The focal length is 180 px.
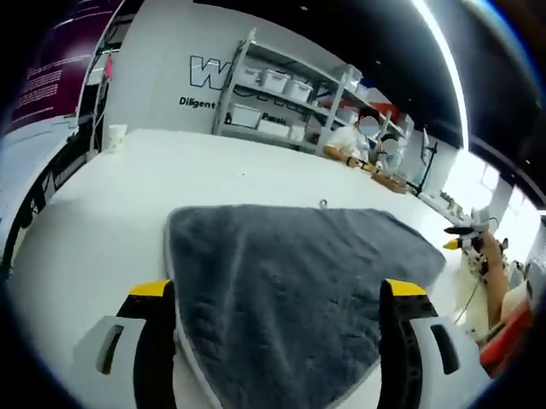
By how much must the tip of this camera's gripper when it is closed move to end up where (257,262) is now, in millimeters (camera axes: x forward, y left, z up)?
(99, 22, -23)

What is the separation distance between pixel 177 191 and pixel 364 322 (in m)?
0.385

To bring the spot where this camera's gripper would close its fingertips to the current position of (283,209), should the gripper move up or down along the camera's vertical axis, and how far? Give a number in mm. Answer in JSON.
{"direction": "up", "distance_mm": 41}

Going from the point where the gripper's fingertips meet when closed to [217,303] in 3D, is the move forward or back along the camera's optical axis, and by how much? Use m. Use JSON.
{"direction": "forward", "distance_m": 0.030}

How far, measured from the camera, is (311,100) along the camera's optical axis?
2772 mm

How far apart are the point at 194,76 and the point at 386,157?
8.863 feet

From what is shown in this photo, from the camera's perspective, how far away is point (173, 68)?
159.9 cm

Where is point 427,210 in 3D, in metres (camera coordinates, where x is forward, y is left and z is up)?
(1.097, -1.237, -0.045)

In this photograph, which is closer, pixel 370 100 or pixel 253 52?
pixel 253 52

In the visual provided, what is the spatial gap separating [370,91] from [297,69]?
2.343 meters

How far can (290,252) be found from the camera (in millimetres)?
261

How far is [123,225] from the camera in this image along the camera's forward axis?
194mm

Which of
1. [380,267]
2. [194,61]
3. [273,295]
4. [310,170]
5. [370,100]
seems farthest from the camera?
[370,100]

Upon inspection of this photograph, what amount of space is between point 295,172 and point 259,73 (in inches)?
78.25

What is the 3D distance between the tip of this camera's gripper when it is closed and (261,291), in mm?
78

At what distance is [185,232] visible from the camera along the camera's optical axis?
0.225 m

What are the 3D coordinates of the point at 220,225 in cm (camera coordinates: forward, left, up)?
(26.4, 8.5, -3.1)

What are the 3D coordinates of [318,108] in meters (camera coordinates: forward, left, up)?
(2.253, -0.594, 1.355)

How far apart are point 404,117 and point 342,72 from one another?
283.9cm

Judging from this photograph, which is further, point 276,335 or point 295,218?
point 295,218

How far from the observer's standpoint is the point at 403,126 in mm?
3713

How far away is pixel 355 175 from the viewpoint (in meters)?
1.129

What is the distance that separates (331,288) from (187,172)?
407 mm

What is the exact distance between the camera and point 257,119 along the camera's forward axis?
2244 mm

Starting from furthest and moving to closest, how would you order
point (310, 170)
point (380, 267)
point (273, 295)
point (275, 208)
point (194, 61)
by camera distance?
point (194, 61) > point (310, 170) > point (275, 208) > point (380, 267) > point (273, 295)

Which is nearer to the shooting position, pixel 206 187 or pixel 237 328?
pixel 237 328

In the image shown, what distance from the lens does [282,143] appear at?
292.2 cm
